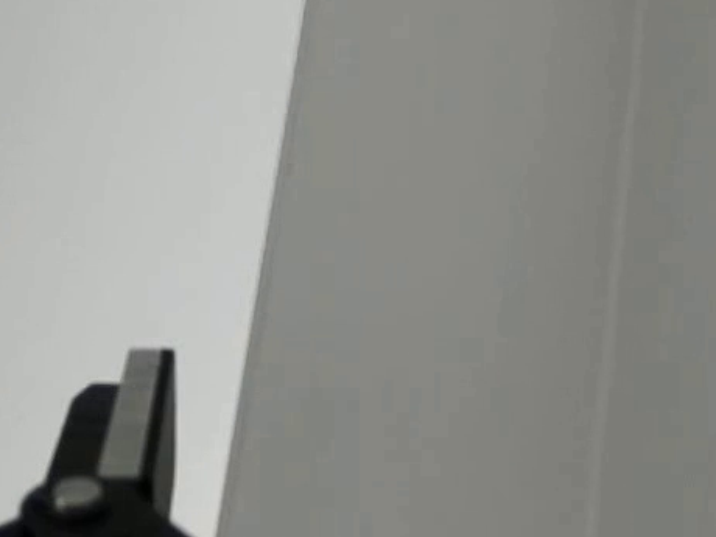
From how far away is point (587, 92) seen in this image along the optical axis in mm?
515

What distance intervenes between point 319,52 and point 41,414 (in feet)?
0.490

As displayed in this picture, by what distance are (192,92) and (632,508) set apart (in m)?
0.300

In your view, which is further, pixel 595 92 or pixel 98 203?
pixel 595 92

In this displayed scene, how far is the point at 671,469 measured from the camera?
1.670 ft

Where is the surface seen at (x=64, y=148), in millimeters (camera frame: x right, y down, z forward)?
(-106, -43, 373)

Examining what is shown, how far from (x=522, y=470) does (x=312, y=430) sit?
0.156m

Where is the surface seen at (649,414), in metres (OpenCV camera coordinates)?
(0.134, 0.068, 0.521)

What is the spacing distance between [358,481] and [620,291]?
0.232m

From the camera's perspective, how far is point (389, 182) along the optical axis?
369 mm

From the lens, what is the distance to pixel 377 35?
35.8cm

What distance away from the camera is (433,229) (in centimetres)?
39.6

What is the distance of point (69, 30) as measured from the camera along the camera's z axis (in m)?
0.391

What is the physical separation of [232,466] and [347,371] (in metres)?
0.065

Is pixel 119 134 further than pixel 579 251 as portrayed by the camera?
No

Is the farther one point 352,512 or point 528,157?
point 528,157

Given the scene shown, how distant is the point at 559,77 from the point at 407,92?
5.22 inches

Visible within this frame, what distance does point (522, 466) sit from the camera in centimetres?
46.3

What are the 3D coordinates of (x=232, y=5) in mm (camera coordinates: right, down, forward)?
(-41, -85, 341)

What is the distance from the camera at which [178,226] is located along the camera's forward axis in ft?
1.081

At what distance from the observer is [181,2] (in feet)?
1.169
